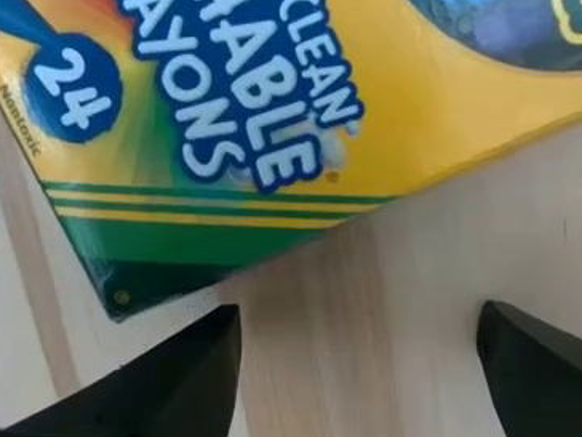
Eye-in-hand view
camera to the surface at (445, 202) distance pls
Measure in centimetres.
10.8 centimetres
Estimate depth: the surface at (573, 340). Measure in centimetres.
8.4 centimetres
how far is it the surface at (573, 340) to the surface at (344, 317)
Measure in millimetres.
47 millimetres
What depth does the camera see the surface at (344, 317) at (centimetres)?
11.5 centimetres
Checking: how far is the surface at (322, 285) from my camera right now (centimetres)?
11.4 centimetres
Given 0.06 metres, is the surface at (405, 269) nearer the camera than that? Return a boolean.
false
